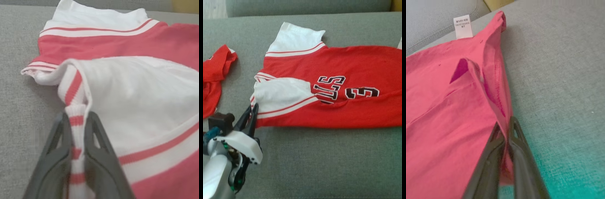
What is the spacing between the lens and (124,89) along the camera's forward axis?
0.455 feet

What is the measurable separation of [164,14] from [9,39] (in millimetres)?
286

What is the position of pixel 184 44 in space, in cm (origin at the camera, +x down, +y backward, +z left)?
(-6.9, -30.1, -10.5)

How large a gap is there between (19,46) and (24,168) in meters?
0.140

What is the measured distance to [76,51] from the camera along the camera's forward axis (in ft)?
0.788

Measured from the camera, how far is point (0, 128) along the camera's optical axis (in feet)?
0.538

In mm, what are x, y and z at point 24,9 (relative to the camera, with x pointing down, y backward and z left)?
(-128, -320, 107)

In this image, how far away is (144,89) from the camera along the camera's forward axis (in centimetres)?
14.6

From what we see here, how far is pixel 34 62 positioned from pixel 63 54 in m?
0.036

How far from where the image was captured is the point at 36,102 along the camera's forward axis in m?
0.188

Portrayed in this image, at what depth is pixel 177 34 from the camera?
0.302 m

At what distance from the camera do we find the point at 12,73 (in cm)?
20.6

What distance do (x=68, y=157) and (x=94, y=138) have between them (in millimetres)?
15

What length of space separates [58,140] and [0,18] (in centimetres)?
25.4

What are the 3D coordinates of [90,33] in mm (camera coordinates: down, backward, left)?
(-75, -264, 11)

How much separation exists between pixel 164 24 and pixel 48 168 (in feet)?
0.900

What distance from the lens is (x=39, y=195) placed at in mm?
64

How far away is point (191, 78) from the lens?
174mm
